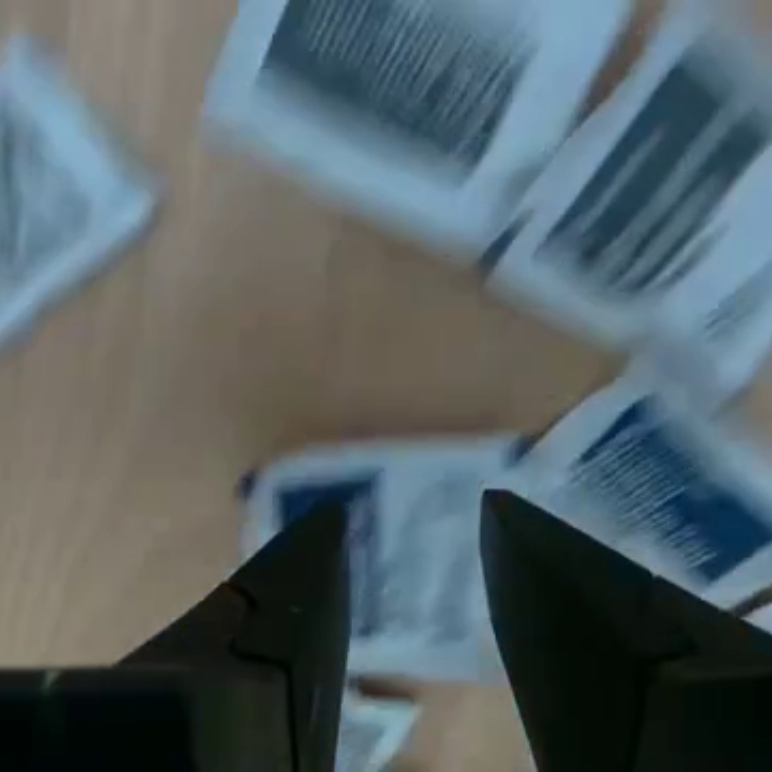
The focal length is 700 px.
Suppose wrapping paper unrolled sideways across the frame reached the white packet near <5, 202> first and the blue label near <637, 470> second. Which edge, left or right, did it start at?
Left
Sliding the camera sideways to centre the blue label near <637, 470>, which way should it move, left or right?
Right
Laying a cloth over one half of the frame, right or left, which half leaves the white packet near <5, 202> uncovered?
Right
